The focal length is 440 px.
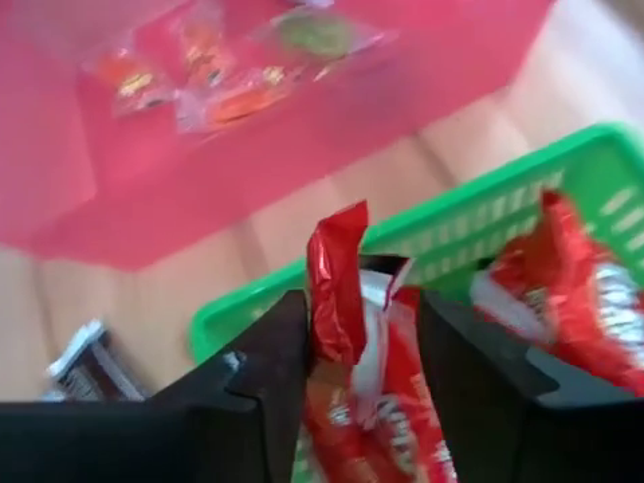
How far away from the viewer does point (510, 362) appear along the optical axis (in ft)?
0.223

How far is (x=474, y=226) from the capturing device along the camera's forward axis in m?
0.150

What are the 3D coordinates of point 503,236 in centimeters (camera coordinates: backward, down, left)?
(-15.8, -0.2, -6.7)

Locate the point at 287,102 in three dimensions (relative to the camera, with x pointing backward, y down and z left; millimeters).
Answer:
(-159, -50, 12)

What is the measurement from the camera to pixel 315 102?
6.46 inches

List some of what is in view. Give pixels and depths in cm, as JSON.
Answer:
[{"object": "red candy", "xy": [337, 290], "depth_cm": 10.0}]

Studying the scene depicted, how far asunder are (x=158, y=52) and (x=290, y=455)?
0.271m

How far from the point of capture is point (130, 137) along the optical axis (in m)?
0.258

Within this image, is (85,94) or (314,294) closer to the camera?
(314,294)

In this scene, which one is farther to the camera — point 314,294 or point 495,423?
point 314,294

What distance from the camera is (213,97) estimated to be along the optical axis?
252mm

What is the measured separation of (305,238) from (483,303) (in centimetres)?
8.9

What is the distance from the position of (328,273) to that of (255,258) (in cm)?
11.4

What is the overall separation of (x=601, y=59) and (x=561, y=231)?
126mm

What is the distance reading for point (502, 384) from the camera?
6.6 centimetres

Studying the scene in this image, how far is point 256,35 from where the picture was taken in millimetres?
262

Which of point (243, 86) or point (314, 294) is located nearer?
point (314, 294)

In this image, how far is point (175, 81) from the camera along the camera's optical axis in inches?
10.45
